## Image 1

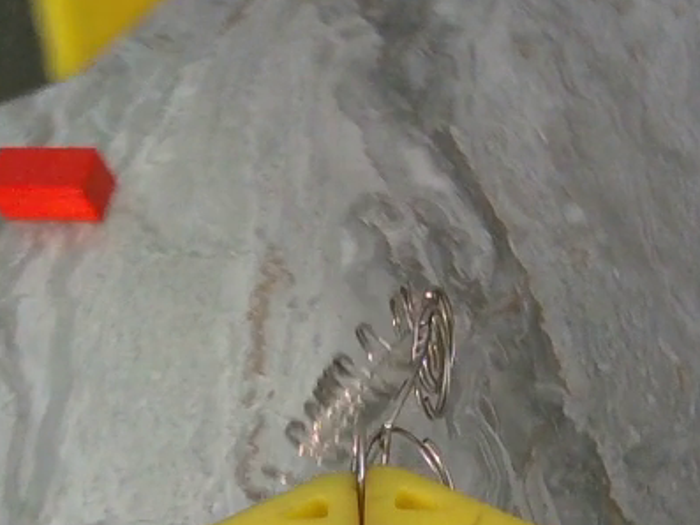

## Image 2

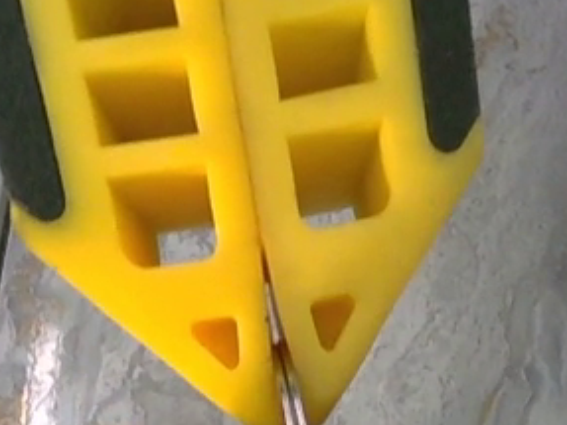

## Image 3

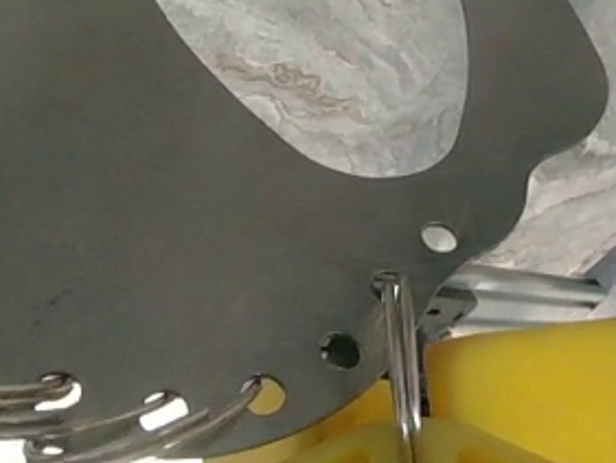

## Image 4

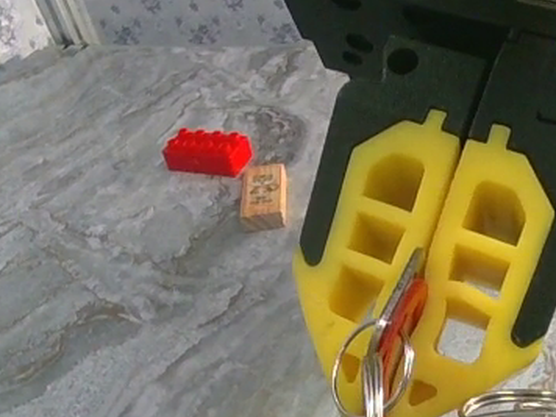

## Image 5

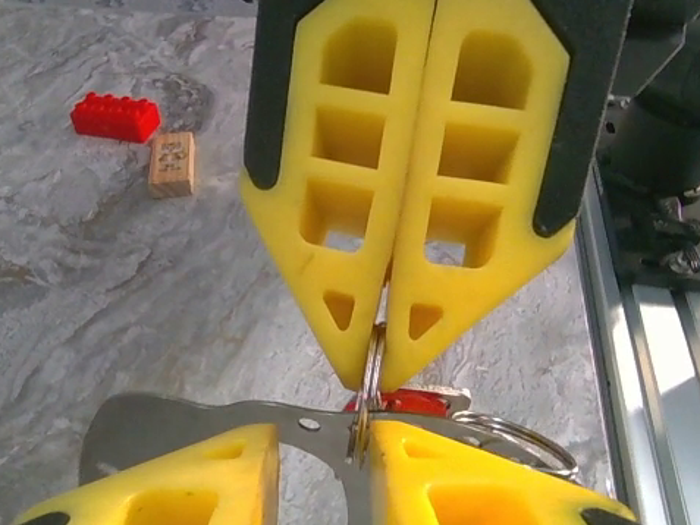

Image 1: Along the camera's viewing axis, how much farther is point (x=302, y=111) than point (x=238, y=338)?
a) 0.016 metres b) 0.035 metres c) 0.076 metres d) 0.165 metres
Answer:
c) 0.076 metres
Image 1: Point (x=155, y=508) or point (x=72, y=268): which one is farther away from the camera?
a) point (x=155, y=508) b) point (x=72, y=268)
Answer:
b) point (x=72, y=268)
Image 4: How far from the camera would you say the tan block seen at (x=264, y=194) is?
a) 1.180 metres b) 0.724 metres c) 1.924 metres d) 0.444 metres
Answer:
d) 0.444 metres
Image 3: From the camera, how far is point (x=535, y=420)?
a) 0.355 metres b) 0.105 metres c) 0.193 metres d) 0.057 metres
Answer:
b) 0.105 metres
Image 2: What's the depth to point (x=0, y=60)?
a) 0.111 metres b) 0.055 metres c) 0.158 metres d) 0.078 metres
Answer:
d) 0.078 metres
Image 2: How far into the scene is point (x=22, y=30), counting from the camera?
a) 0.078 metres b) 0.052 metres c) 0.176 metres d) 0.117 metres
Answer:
a) 0.078 metres
